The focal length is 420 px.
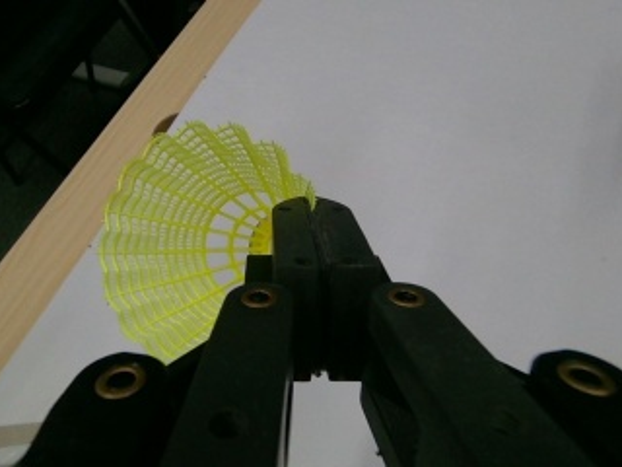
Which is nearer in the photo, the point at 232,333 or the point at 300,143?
the point at 232,333

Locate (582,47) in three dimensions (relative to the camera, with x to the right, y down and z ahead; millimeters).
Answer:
(228, -157, 371)

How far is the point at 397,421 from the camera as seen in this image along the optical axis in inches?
2.80

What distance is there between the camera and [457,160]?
1.099 feet

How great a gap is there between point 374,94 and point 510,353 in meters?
0.237

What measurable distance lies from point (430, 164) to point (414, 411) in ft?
0.975

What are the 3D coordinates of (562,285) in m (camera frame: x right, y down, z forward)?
(0.159, 0.033, 0.279)

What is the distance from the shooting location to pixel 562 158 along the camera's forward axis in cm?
32.4

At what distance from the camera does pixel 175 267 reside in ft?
0.527

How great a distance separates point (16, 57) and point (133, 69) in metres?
0.600

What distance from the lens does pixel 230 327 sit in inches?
2.64

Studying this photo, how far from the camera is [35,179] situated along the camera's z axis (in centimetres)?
129.8

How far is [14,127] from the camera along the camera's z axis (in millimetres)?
890

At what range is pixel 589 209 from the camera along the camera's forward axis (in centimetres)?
30.2

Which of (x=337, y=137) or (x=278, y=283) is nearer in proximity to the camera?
(x=278, y=283)

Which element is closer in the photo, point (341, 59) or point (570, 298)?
point (570, 298)

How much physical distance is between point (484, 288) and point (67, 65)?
1031mm

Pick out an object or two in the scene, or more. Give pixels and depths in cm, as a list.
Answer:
- yellow shuttlecock (177,242): 16.1 cm
